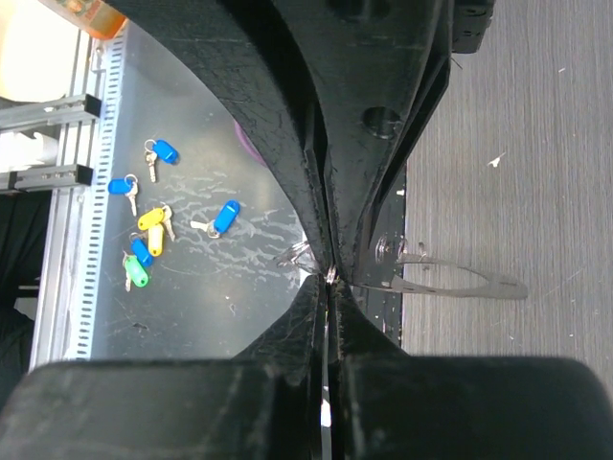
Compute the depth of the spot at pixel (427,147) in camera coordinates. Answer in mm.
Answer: 480
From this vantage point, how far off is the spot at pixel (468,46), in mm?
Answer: 118
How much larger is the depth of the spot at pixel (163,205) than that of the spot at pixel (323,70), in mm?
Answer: 548
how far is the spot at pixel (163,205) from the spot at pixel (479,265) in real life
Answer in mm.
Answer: 442
